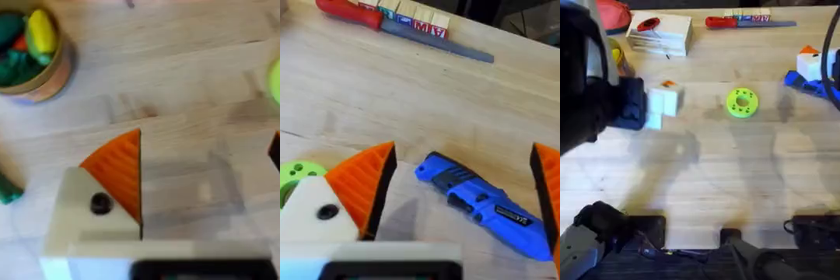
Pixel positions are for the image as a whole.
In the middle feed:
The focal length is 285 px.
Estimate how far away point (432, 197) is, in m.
0.385
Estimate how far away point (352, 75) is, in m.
0.441
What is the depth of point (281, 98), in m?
0.398
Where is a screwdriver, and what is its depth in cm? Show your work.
Pixel: (485, 204)
Opposite edges: (477, 223), (501, 190)
Span in pixels = sqrt((501 - 477)^2 + (223 - 190)^2) = 41 px
Physical span ≈ 5.2 cm
Distance from the camera = focal length * physical span / span in pixels = 285 * 5.2 / 41 = 36.1 cm
